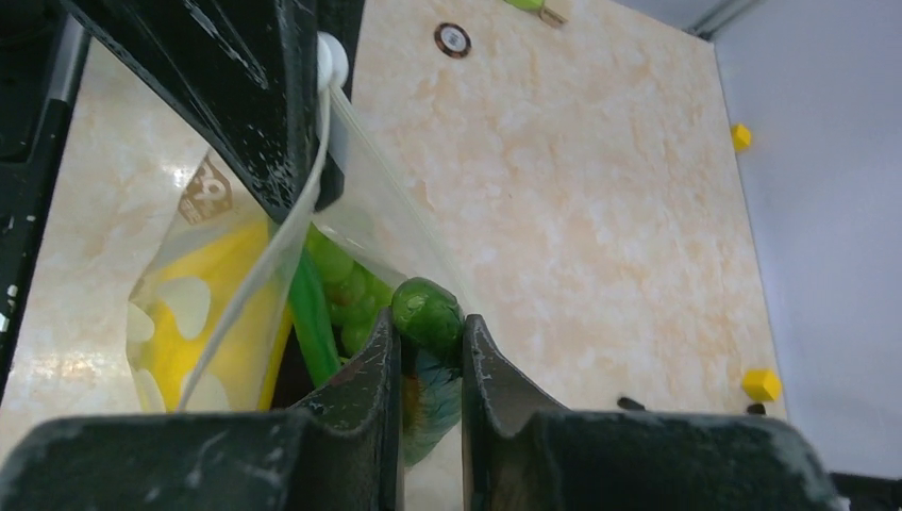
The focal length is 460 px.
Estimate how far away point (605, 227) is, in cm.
48.2
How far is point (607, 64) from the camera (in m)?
0.55
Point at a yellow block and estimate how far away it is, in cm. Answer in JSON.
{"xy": [762, 385], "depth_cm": 49.0}
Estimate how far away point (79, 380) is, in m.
0.27
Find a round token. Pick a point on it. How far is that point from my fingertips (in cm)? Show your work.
Where the fingertips would meet: at (439, 322), depth ≈ 14.9 cm
Round token: at (452, 39), depth ≈ 45.7 cm
Ahead = object depth − fingertip depth = 45.7 − 14.9 = 30.8 cm
Right of the fingertips ≈ 0.5 cm
Down from the fingertips ≈ -23.8 cm
Total distance = √(ahead² + right² + down²) = √(30.8² + 0.5² + (-23.8)²) = 38.9 cm
